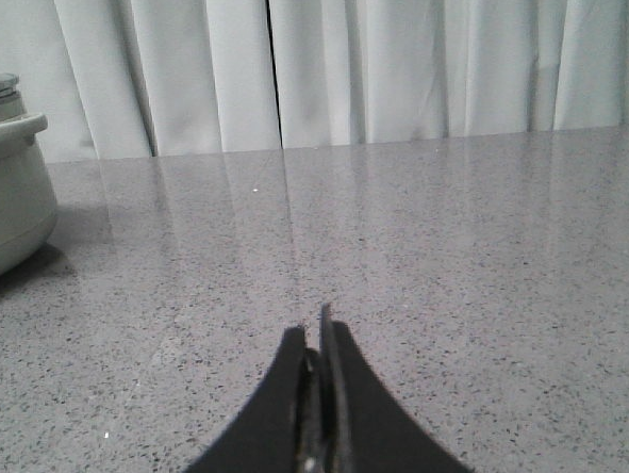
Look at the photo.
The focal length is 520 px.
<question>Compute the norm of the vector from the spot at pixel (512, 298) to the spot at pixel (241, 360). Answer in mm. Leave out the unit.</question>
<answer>173</answer>
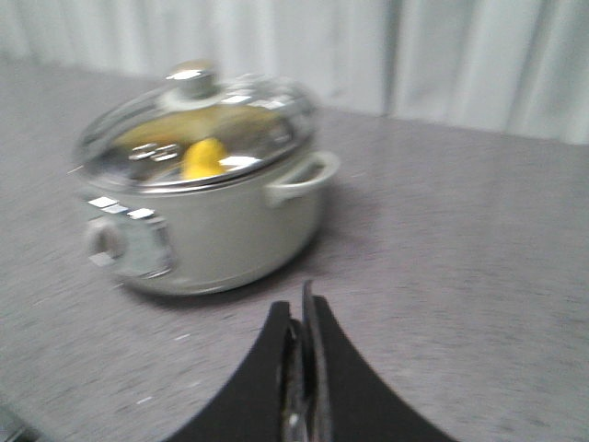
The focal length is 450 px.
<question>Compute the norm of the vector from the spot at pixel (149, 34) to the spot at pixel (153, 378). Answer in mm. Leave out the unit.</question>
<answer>764</answer>
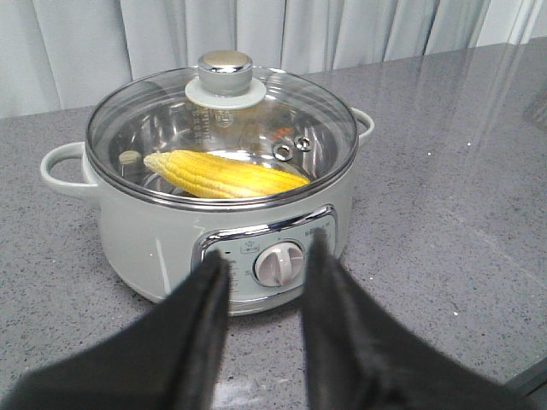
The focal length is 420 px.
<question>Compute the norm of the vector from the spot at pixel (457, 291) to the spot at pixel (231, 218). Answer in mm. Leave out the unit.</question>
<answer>251</answer>
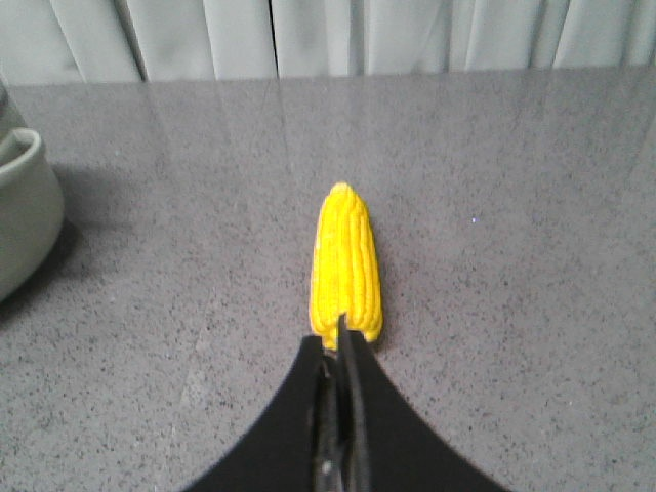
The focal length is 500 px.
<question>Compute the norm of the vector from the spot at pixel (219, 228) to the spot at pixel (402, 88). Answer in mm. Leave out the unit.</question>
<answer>347</answer>
